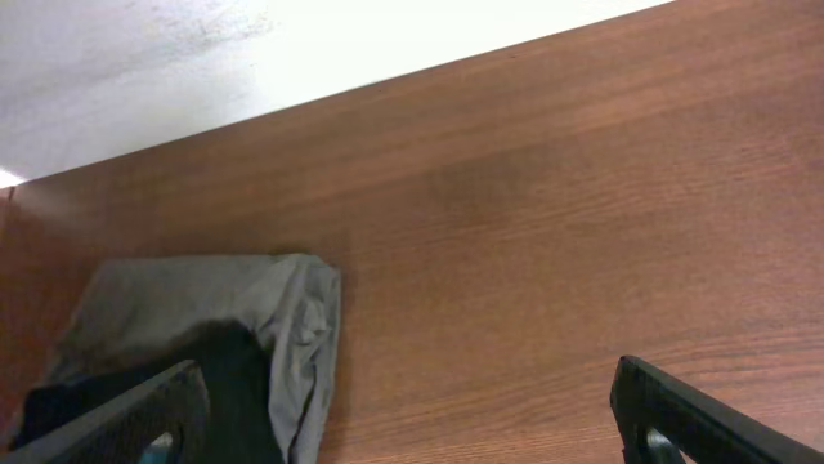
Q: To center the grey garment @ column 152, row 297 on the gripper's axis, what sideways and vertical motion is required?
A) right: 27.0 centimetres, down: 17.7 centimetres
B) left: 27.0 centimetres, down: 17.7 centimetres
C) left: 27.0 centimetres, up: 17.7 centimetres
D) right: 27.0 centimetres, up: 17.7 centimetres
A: B
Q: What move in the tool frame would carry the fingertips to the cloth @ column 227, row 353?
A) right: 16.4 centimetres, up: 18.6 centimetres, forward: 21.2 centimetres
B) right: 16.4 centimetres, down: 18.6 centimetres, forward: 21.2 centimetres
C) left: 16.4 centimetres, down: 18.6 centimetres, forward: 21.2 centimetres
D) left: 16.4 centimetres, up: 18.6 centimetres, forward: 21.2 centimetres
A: C
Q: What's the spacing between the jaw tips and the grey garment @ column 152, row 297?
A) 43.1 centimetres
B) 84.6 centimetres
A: A
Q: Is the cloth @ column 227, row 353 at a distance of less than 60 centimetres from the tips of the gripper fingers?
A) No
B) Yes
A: B
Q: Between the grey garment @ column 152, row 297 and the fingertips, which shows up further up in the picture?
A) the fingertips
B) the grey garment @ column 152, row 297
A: B
